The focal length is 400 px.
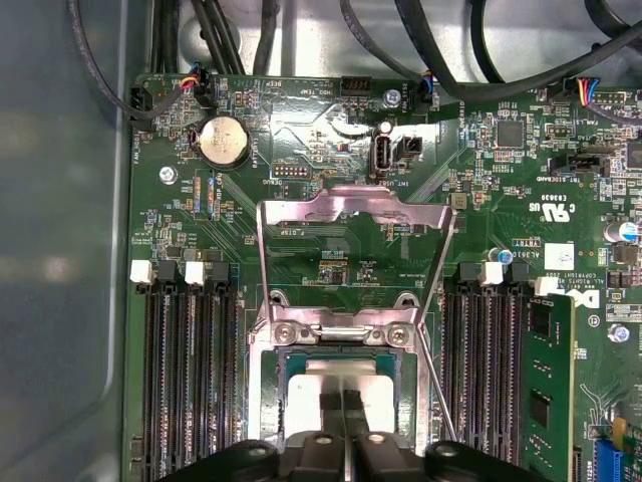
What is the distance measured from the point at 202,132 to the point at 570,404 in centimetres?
17.2

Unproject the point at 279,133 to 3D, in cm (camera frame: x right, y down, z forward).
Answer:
(-1.7, -4.8, 17.0)

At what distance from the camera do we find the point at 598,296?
17.1 centimetres

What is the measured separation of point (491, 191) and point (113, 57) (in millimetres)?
165

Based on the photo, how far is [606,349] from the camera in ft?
0.560

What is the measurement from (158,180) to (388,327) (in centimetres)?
11.5

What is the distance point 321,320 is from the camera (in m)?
0.164

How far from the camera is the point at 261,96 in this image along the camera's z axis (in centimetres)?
17.0

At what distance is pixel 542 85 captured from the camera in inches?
6.57

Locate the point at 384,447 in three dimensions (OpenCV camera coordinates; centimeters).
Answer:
(1.7, 5.3, 10.4)

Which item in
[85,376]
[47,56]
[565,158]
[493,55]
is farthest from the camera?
[493,55]

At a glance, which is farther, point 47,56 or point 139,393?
point 139,393

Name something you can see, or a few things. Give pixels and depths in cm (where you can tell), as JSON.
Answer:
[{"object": "socket", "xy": [341, 336], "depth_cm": 16.3}, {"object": "motherboard", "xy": [302, 132], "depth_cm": 17.0}, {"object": "load plate", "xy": [351, 206]}]

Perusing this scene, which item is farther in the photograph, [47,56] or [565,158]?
[565,158]

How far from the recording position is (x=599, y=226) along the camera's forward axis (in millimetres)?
172

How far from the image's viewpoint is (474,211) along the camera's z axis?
17.1 centimetres

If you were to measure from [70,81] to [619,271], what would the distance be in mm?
225

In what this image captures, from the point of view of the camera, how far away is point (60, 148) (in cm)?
12.5
